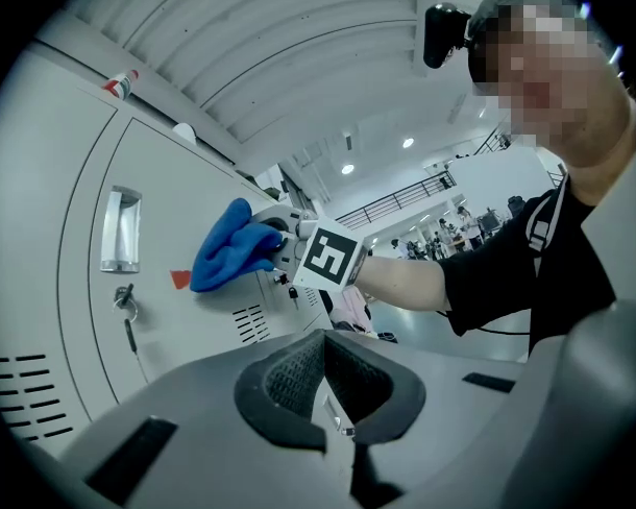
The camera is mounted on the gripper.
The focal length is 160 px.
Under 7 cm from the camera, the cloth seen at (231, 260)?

no

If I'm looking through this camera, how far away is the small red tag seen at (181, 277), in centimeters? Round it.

around 16 cm

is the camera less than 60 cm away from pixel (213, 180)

yes

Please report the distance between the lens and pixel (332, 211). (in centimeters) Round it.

around 615 cm

